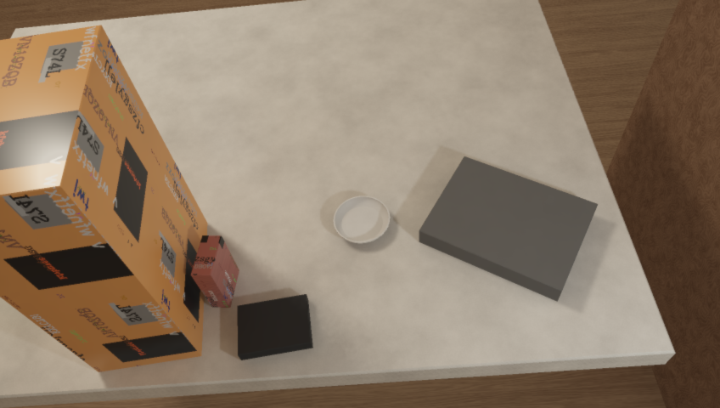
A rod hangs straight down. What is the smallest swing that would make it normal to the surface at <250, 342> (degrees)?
0
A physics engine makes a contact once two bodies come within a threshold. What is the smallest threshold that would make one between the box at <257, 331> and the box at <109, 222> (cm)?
4
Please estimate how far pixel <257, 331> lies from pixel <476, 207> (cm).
24
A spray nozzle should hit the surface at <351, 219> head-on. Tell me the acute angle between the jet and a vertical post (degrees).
0
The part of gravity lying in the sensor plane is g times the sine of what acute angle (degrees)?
37
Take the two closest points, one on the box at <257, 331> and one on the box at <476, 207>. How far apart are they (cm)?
13
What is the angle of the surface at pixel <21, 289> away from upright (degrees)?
0
